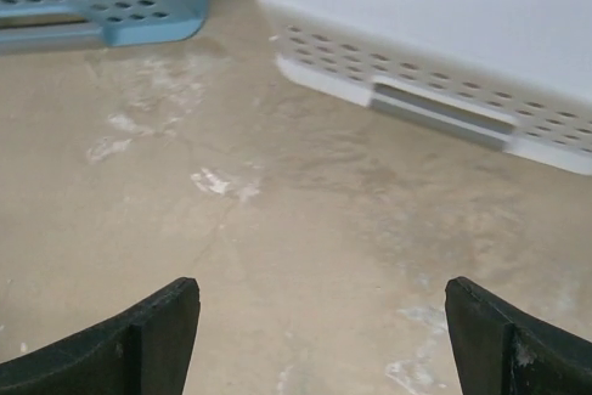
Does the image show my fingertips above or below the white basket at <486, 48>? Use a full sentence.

In the image, the fingertips are below the white basket at <486, 48>.

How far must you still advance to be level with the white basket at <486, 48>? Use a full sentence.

The gripper's remaining advance to be level with the white basket at <486, 48> is 10 cm.

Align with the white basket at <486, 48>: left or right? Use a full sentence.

For alignment with the white basket at <486, 48>, the direction of travel is right.

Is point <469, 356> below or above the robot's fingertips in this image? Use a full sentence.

Point <469, 356> appears below the robot's fingertips in the image.

